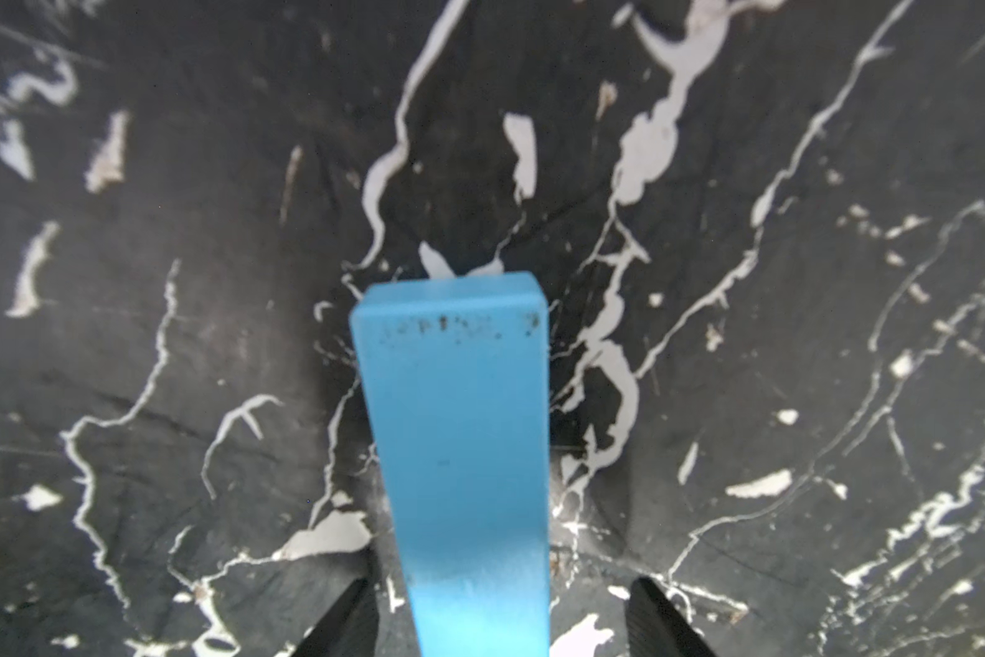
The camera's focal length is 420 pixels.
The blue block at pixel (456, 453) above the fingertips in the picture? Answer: Yes.
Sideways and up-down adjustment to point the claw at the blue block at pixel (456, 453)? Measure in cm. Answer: Just 0.8 cm to the left and 4.7 cm up.
